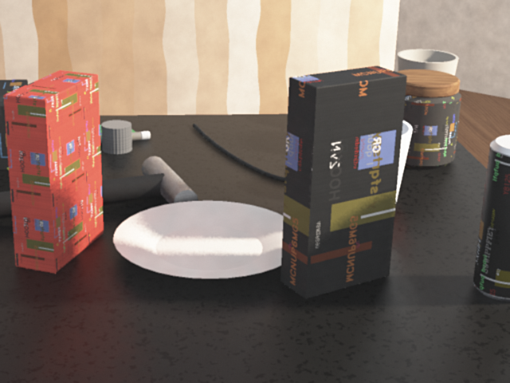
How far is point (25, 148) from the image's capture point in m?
0.78

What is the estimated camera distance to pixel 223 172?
3.510 feet

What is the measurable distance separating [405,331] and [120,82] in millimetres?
873

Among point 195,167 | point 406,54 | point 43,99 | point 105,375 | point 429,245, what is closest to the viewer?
point 105,375

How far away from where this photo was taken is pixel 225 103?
152.7 cm

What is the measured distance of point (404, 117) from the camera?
1.08 metres

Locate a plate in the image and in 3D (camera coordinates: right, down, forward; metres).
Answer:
[203, 239], at (-0.049, 0.046, 0.884)

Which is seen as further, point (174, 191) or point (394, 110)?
point (174, 191)

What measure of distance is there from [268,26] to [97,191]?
0.69 metres

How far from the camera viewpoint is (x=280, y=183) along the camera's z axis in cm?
104.3

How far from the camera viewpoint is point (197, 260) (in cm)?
84.1

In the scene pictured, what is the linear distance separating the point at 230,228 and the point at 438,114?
0.31 m

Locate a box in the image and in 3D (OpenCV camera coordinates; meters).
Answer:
[54,168], at (-0.170, -0.019, 0.790)

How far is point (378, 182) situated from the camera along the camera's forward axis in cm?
78.6

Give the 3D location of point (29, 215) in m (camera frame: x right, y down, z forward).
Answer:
(-0.194, 0.020, 0.804)

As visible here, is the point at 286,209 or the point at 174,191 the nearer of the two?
the point at 286,209

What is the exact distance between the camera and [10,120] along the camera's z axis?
77.7 centimetres

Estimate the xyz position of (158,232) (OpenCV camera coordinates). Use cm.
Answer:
(-9.2, 3.9, 89.1)

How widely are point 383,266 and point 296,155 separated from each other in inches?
5.51
